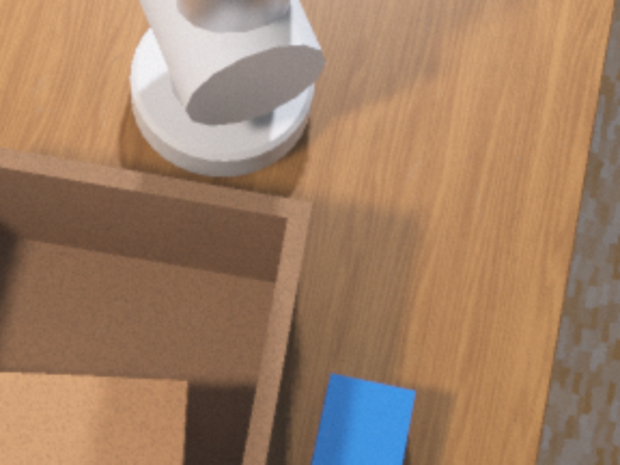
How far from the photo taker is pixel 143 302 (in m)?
1.28

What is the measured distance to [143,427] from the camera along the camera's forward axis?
1.17 m

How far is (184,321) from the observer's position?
127.8 cm

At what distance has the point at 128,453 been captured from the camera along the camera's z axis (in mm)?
1159

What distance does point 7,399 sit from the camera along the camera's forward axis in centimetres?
116.6

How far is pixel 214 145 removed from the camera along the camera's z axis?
129.4 centimetres

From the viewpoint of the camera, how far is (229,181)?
1.32 m

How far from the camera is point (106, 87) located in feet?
4.41
